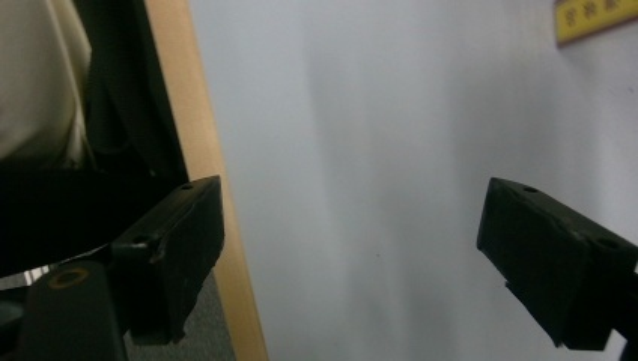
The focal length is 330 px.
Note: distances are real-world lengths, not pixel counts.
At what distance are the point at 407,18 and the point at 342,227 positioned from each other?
0.115 meters

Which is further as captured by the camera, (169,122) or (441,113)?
(169,122)

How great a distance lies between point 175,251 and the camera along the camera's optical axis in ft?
0.232

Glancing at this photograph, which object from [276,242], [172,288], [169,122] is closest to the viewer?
[172,288]

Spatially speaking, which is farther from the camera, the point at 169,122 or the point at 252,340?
the point at 169,122

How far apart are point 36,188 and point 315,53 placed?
0.801 ft

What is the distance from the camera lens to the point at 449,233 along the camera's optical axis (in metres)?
0.181

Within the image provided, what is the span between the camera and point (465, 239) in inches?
7.08

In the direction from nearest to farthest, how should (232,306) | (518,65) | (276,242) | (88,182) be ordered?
(518,65), (276,242), (232,306), (88,182)

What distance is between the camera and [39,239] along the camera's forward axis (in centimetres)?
27.7

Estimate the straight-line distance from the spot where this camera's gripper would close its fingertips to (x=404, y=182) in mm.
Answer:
77

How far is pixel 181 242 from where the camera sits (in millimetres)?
74

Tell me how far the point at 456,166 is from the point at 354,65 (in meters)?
0.076

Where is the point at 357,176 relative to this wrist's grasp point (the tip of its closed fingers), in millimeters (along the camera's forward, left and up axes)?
(69, -13, 8)

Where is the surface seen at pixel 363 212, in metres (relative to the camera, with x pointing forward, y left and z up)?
(0.184, -0.025, -0.018)

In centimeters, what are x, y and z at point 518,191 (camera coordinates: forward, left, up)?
(8.2, -5.0, -0.3)

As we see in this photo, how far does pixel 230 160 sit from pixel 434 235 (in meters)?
0.122

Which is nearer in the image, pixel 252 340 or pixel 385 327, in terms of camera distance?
pixel 385 327

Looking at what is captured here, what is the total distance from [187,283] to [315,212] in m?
0.115

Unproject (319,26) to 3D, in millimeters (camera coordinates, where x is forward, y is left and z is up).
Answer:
(170, -1, 80)

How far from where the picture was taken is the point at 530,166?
0.169 meters

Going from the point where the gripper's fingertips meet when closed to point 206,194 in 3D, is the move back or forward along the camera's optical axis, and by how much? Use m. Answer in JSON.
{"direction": "back", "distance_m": 0.024}

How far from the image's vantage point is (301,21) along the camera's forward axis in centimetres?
17.1

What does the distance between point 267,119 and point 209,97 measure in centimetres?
3.5

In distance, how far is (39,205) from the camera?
260 millimetres

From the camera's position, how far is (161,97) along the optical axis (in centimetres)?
24.6

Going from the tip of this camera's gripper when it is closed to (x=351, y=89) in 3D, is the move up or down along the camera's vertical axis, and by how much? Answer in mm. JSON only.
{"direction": "up", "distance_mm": 55}
